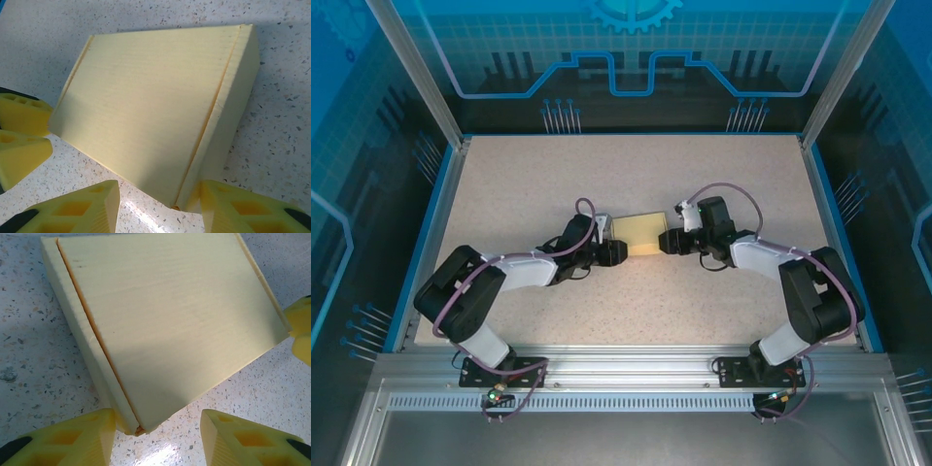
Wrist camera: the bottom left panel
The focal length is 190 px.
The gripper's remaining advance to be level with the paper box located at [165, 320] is 3.3cm.
